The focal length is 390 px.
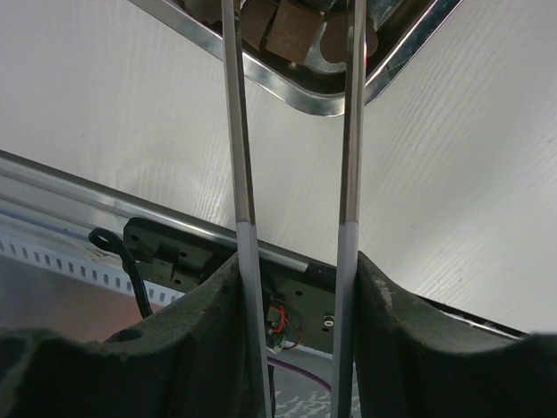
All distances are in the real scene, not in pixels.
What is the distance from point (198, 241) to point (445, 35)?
0.743ft

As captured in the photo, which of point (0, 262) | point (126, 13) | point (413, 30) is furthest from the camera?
point (0, 262)

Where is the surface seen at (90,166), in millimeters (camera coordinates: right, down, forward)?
(-135, -30, 288)

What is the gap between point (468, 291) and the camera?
0.30 metres

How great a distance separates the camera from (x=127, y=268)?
0.32 meters

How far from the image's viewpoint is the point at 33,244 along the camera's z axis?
36.1cm

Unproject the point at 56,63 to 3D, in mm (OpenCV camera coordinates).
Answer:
(-131, -86, 236)

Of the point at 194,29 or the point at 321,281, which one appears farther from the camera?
the point at 321,281

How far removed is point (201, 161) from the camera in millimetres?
265

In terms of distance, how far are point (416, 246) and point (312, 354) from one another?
187 mm

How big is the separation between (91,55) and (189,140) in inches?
2.80

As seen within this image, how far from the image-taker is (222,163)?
262mm

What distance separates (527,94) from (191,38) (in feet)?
0.58

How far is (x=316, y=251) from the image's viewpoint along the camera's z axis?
0.30 metres

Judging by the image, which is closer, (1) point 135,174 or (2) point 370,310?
(2) point 370,310

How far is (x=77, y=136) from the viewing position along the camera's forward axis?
0.27 meters

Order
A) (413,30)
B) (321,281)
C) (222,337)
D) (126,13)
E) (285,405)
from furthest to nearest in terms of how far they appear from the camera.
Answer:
(285,405)
(321,281)
(126,13)
(413,30)
(222,337)

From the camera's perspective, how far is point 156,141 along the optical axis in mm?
262

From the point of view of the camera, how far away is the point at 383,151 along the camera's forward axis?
232 millimetres

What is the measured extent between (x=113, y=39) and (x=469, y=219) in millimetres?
245

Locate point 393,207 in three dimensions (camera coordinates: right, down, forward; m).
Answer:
(0.079, -0.001, 0.259)

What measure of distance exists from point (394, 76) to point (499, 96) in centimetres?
5.9
